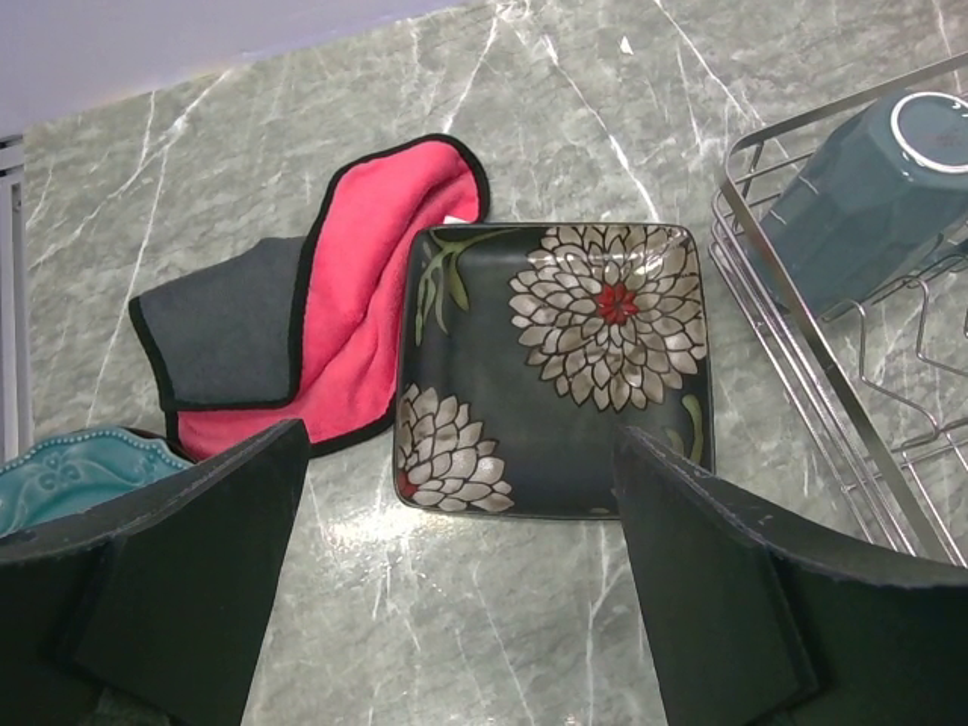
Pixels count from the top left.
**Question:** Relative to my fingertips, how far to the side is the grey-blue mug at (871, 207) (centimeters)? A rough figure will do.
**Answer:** 19 centimeters right, roughly.

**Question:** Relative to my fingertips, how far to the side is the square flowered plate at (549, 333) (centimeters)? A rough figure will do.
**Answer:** 5 centimeters right, roughly.

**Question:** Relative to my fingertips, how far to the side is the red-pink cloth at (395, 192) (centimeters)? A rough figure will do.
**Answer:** 6 centimeters left, roughly.

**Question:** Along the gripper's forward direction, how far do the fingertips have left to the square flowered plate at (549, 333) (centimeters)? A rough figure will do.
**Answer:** 19 centimeters ahead.

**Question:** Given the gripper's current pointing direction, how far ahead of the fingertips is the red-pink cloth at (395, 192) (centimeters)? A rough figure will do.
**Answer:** Around 27 centimeters to go.

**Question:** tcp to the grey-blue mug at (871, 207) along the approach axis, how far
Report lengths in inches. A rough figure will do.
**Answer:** Something like 6 inches.

